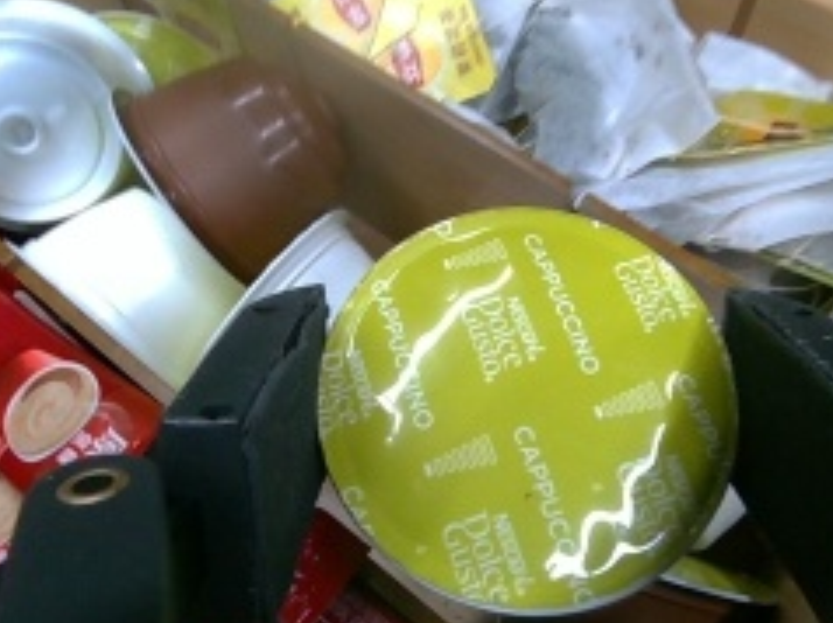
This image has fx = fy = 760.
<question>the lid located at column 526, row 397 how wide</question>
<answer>4.6 cm</answer>
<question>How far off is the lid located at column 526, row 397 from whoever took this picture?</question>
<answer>8.2 cm</answer>
